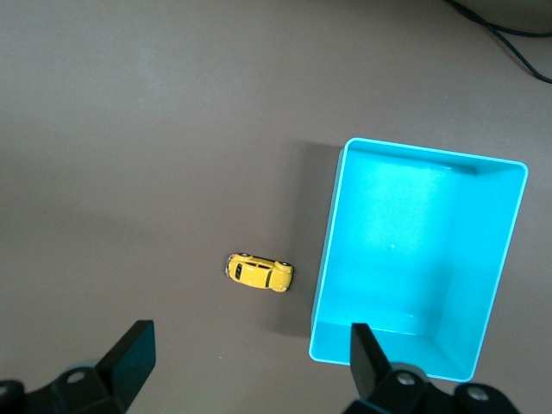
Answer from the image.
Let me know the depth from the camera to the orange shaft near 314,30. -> I don't see the orange shaft anywhere in the frame.
